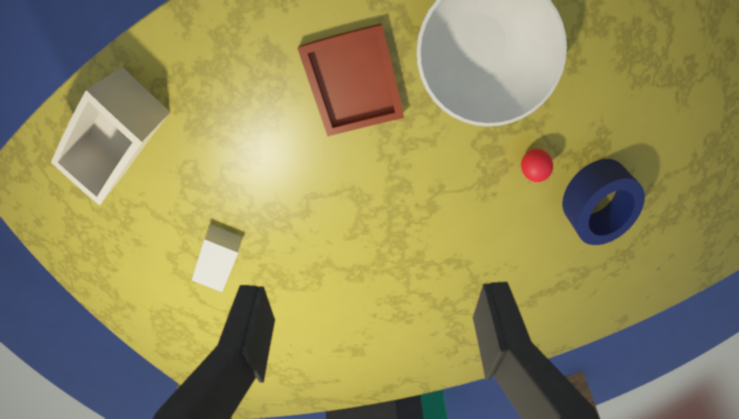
the block seen at x=217, y=257 lateral displacement from the fingertips	0.20 m left
fingertip-to-bowl seen at x=491, y=58 lateral offset	0.12 m right
the tray seen at x=352, y=79 L/R of the fingertips	left
